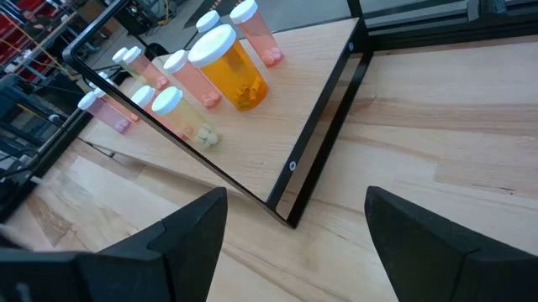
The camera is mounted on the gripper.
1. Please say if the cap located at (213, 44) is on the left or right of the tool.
Left.
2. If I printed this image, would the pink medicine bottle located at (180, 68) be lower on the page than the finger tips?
No.
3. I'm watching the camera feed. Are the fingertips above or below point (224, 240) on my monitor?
Above.
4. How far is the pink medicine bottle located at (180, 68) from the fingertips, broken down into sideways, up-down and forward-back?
8.5 centimetres left, then 3.9 centimetres up, then 15.0 centimetres forward.
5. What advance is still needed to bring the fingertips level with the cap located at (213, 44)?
11.5 centimetres.
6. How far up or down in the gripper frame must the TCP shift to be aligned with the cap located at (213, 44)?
5.7 centimetres up.
